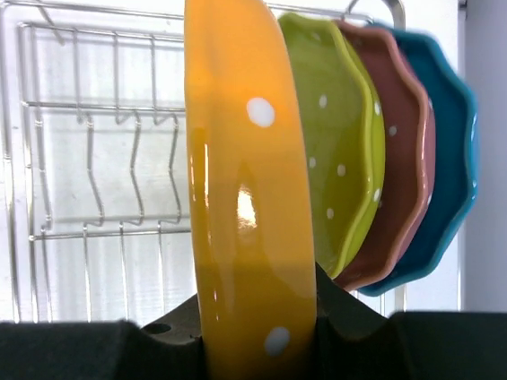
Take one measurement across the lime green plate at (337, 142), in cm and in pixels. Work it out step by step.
Physical size ≈ 13.3 cm
Edges: (323, 20), (359, 249)
Apparent size = sqrt((359 - 323)^2 + (249 - 20)^2) = 232 px
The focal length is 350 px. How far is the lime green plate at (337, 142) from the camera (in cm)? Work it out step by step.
Depth = focal length * physical size / apparent size = 350 * 13.3 / 232 = 20.1 cm
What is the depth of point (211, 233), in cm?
6.9
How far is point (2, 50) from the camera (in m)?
0.293
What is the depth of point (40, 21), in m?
0.300
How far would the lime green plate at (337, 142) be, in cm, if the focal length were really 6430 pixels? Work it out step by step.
Depth = focal length * physical size / apparent size = 6430 * 13.3 / 232 = 368.6 cm
